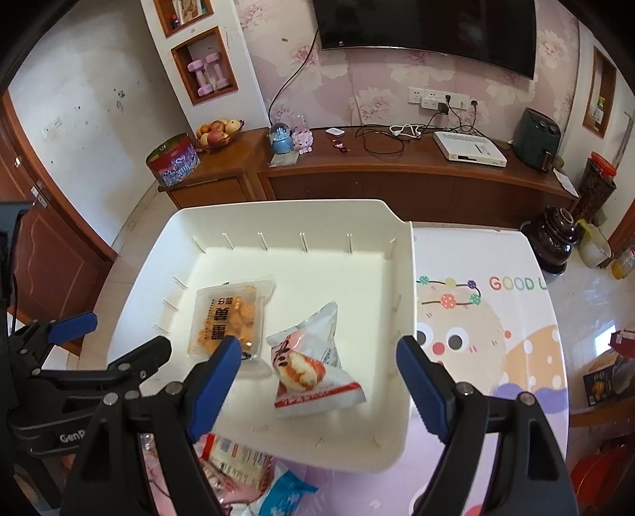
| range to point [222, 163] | 90 centimetres |
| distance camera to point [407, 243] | 22 centimetres |
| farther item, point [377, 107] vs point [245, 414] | point [377, 107] |
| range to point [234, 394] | 23 centimetres |
